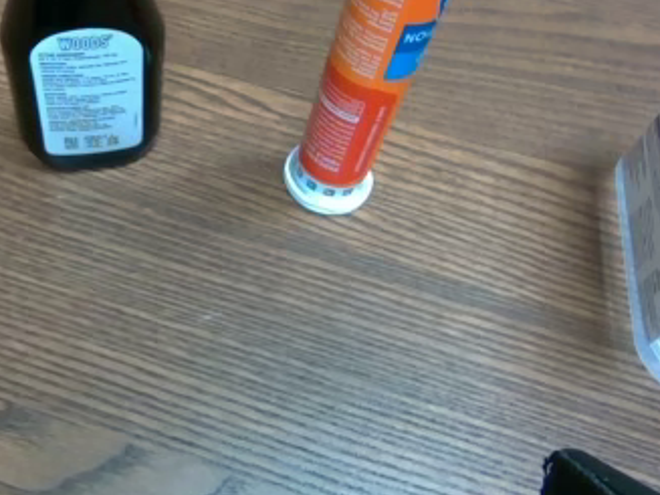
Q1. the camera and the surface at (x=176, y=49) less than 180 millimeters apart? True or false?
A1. False.

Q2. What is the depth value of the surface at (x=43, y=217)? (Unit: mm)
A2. About 220 millimeters from the camera.

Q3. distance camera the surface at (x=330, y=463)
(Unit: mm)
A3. That's 199 millimeters.

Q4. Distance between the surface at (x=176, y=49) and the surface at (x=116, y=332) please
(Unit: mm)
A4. 139 millimeters

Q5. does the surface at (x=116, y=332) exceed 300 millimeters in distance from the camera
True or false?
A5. False.

